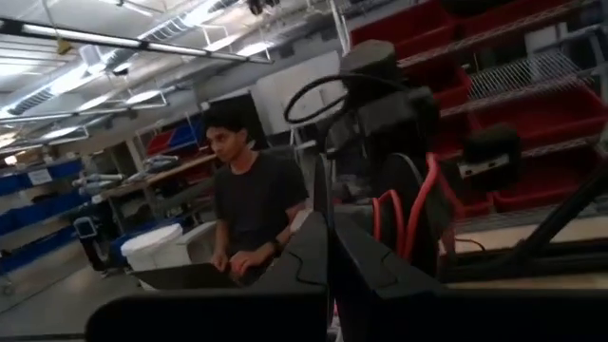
How do the surface at x=285, y=162 and the surface at x=528, y=175 compare, which is closer to the camera? Answer: The surface at x=285, y=162
The surface at x=385, y=256 and the surface at x=235, y=85: which is further from the camera? Answer: The surface at x=235, y=85
What depth would a depth sensor at the camera report for the surface at x=17, y=142 in feet? Answer: 14.5ft
Is the surface at x=95, y=70 less than 8ft out from the lens? Answer: Nope
Give me the range from the camera to the surface at x=63, y=66. In feet, please. Answer: 13.5ft
Tell me the distance between the surface at x=95, y=70 and the surface at x=235, y=85. In feet, please. Answer: 6.4ft
